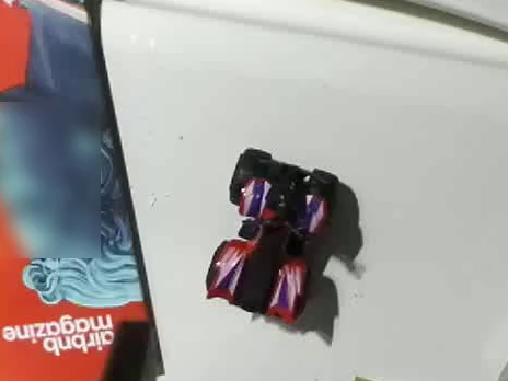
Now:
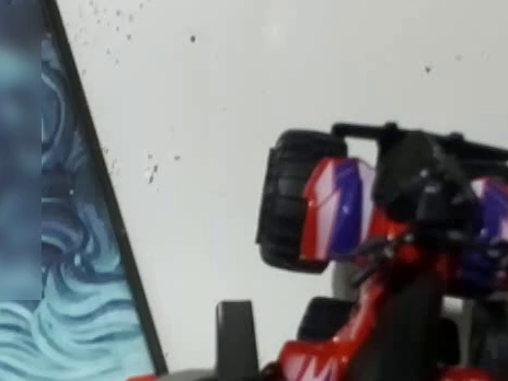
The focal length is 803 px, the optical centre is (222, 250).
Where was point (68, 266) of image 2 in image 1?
[106, 245]
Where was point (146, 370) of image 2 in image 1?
[139, 299]
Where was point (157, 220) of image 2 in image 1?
[153, 225]
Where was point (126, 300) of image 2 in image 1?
[133, 265]
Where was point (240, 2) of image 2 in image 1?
[207, 123]
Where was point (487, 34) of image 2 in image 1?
[331, 158]
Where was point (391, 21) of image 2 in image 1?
[283, 144]
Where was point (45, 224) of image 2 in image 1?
[97, 223]
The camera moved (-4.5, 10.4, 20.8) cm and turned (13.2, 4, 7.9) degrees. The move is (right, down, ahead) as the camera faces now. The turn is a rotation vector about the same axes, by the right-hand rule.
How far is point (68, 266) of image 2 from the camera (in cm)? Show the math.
Match in image 1: (106, 245)
Lens distortion: small
With the camera's turn undone = (106, 245) rotated by (-13.2, -4, -7.9) degrees = (57, 455)
Parallax in y = 455 - 266 = 189 px
Pixels from centre = 455 - 250 = 205 px
Depth = (focal length * move down - pixels from centre * move ahead) / parallax = (803 * 10.4 - 205 * 20.8) / 189 = (8351.2 - 4264) / 189 = 4087.2 / 189 = 21.6 cm
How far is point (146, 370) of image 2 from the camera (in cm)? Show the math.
Match in image 1: (139, 299)
Lens distortion: small
With the camera's turn undone = (139, 299) rotated by (-13.2, -4, -7.9) degrees = (98, 508)
Parallax in y = 508 - 370 = 138 px
Pixels from centre = 508 - 250 = 258 px
Depth = (focal length * move down - pixels from centre * move ahead) / parallax = (803 * 10.4 - 258 * 20.8) / 138 = (8351.2 - 5366.4) / 138 = 2984.8 / 138 = 21.6 cm
